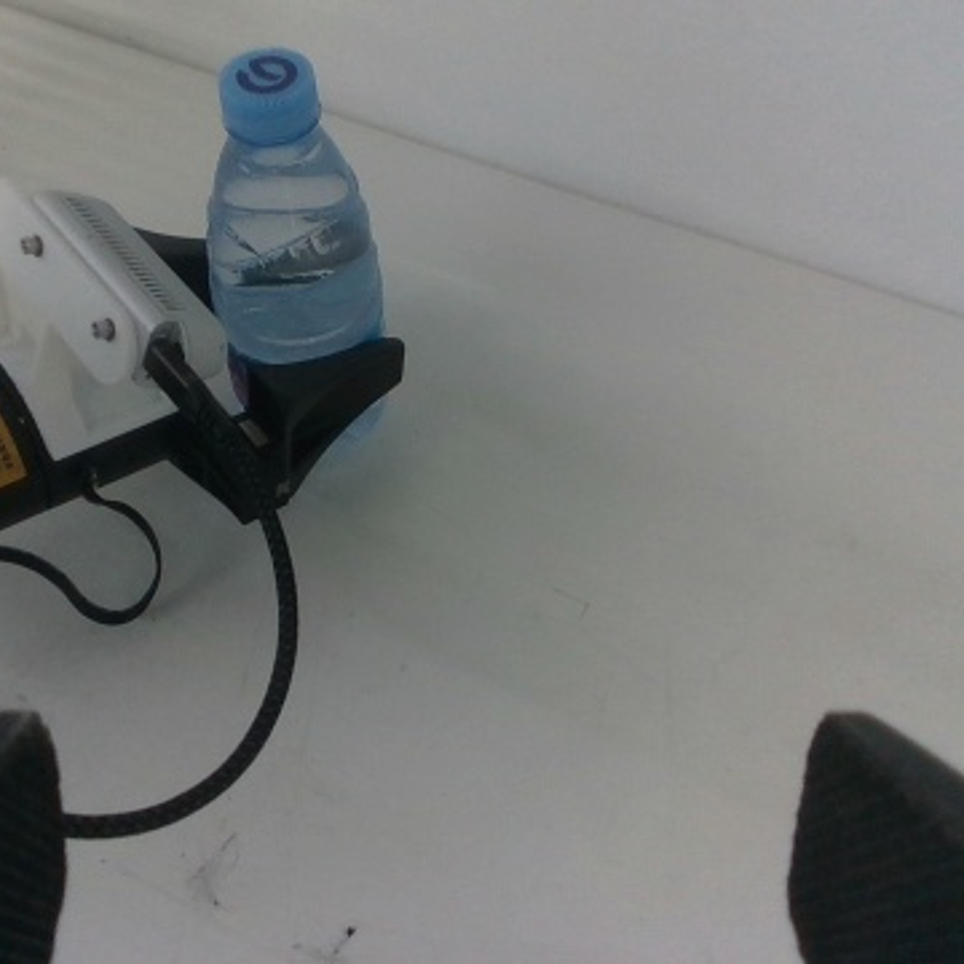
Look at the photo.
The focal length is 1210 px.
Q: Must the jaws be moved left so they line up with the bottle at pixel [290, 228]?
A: Yes.
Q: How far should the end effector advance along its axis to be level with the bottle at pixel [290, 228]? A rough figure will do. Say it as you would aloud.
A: Thirty-one centimetres.
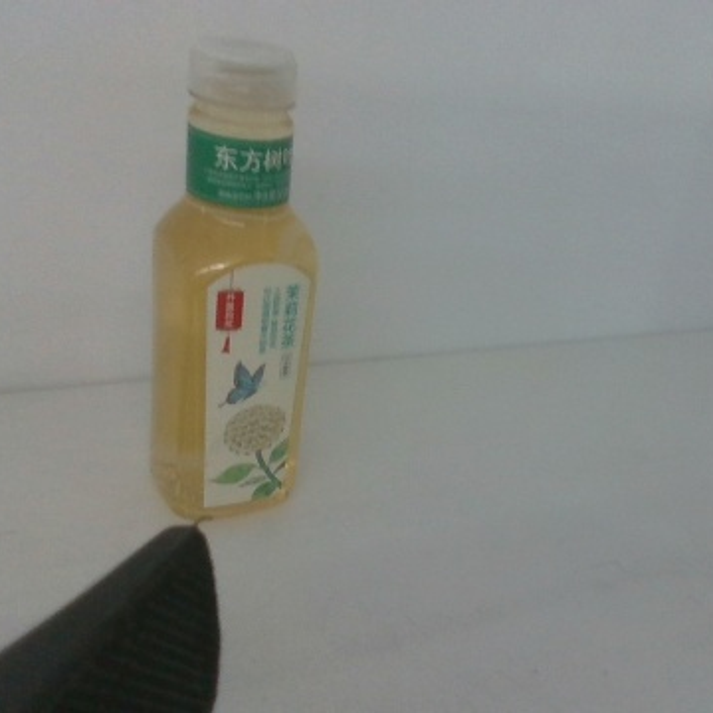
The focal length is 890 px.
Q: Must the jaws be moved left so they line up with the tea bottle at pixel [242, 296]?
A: Yes.
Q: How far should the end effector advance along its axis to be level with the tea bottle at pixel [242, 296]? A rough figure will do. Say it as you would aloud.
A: Twenty-five centimetres.
